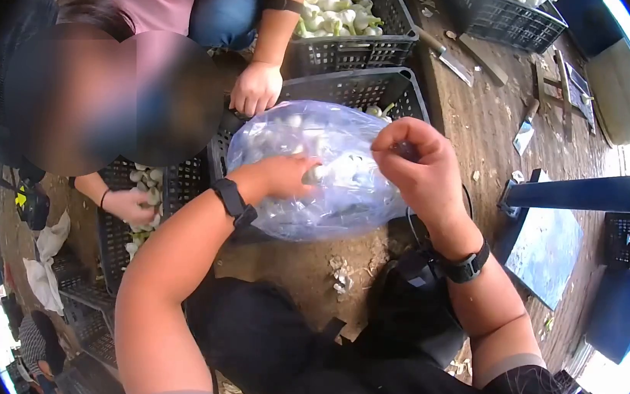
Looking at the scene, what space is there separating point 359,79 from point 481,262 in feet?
1.308

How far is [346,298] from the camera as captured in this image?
65.0 centimetres

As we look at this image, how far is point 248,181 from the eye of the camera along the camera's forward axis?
0.294 m

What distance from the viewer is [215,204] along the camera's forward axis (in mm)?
264

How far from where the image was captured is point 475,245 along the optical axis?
0.640ft

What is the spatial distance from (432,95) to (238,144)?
1.765 ft

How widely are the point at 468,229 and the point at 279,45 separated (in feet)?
1.373

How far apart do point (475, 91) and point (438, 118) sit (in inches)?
6.85

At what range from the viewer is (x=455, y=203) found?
0.608ft

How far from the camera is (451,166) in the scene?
0.185m

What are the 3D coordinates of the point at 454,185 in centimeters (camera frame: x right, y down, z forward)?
(12.3, -1.0, 18.4)

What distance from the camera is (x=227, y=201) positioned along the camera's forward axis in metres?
0.264

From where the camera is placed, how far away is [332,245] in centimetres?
65.0

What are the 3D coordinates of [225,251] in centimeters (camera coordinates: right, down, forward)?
(-26.4, 15.9, 64.7)

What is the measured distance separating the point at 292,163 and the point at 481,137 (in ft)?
1.766

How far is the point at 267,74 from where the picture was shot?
39.0cm

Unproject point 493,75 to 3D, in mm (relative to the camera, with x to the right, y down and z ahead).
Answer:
(574, -399, 528)

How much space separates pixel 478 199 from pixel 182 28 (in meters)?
0.780
